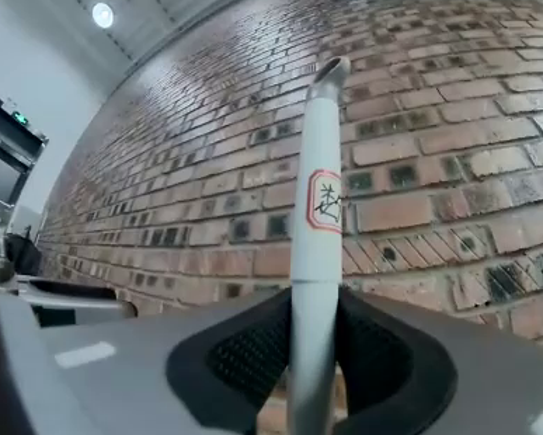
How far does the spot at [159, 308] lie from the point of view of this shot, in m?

0.465

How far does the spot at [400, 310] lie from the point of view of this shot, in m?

0.074

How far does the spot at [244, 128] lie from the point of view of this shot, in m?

0.548

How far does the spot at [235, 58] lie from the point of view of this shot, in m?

0.842

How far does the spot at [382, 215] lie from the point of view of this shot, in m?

0.289

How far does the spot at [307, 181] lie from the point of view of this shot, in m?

0.105

